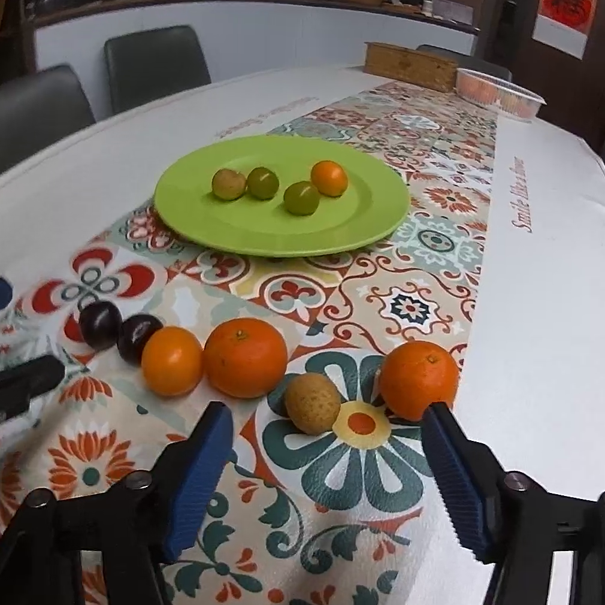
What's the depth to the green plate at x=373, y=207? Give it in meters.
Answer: 0.296m
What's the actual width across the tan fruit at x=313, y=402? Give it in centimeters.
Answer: 2.5cm
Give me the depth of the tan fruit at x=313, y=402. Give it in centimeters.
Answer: 15.7cm
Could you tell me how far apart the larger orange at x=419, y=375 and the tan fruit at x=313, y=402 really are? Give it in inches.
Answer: 1.9in
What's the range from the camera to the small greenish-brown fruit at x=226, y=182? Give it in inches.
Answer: 11.1in
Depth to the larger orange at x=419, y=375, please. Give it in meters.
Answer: 0.162m
